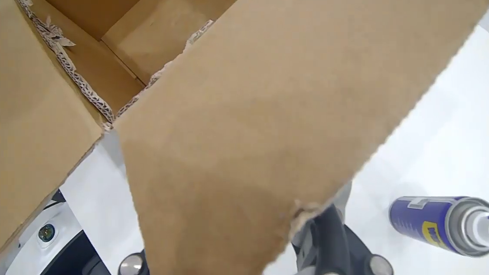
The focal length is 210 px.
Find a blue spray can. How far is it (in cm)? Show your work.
Pixel: (445, 225)
Edge pixels: (442, 248), (454, 196)
Size in pixels = √((454 − 442)² + (248 − 196)²) = 53 px
Actual size ≈ 4.1 cm
Depth = focal length × actual size / size in pixels = 210 × 4.1 / 53 = 16.2 cm
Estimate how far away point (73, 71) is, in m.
0.145
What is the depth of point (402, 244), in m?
0.226
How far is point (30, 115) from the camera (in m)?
0.122
